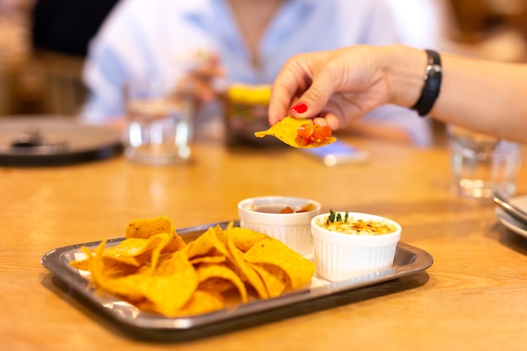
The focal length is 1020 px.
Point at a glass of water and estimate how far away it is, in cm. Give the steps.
Pixel: (158, 122)
Edges: (153, 79), (162, 164)
Span in pixels = √((162 − 153)² + (164 − 79)²) = 85 px
Real span ≈ 10.7 cm
Distance = focal length × real span / span in pixels = 1020 × 10.7 / 85 = 128.4 cm
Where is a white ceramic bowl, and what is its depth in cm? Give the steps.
Pixel: (352, 248)
Edges: (314, 252), (396, 243)
Span in pixels = √((396 − 314)² + (252 − 243)²) = 82 px
Real span ≈ 6.2 cm
Distance = focal length × real span / span in pixels = 1020 × 6.2 / 82 = 77.1 cm
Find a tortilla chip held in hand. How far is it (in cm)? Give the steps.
Pixel: (299, 133)
Edges: (255, 132), (336, 138)
Span in pixels = √((336 − 255)² + (138 − 132)²) = 81 px
Real span ≈ 6.8 cm
Distance = focal length × real span / span in pixels = 1020 × 6.8 / 81 = 85.6 cm
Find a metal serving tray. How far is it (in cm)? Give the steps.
Pixel: (159, 322)
Edges: (68, 289), (432, 262)
Span in pixels = √((432 − 68)² + (289 − 262)²) = 365 px
Real span ≈ 25.7 cm
Distance = focal length × real span / span in pixels = 1020 × 25.7 / 365 = 71.8 cm
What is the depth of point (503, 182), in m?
1.137
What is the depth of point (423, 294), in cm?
76.6
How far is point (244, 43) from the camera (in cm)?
169.1
